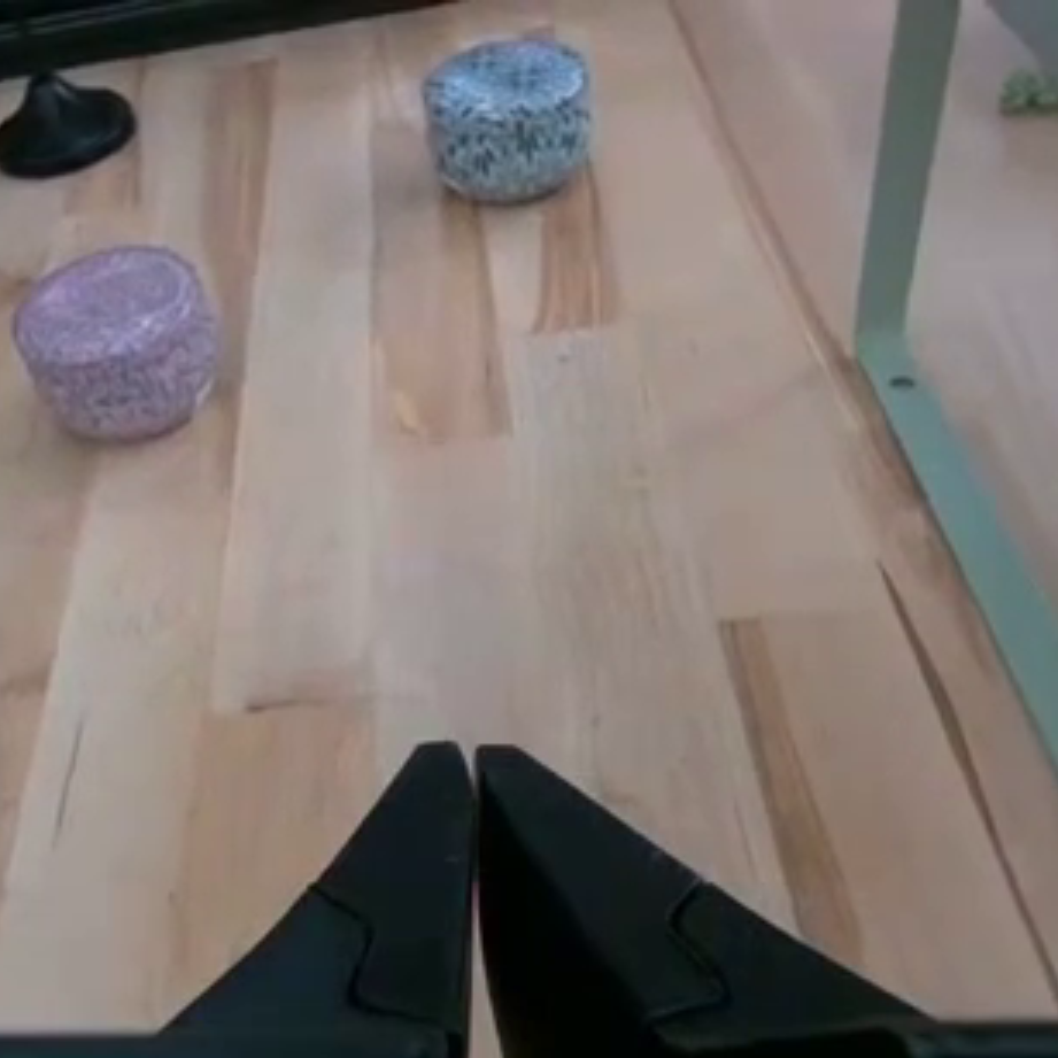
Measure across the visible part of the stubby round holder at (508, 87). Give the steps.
True size ≈ 5.9 cm
Edge pixels: (430, 127), (592, 114)
Apparent size = √((592 - 430)² + (127 - 114)²) = 163 px
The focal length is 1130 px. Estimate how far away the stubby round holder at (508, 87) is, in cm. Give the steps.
Distance from the camera = focal length · true size / apparent size = 1130 · 5.9 / 163 = 40.9 cm
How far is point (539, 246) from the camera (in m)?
0.405
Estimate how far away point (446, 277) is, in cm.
40.1
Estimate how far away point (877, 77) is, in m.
0.446
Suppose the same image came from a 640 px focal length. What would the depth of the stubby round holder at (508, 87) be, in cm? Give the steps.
Distance from the camera = focal length · true size / apparent size = 640 · 5.9 / 163 = 23.2 cm
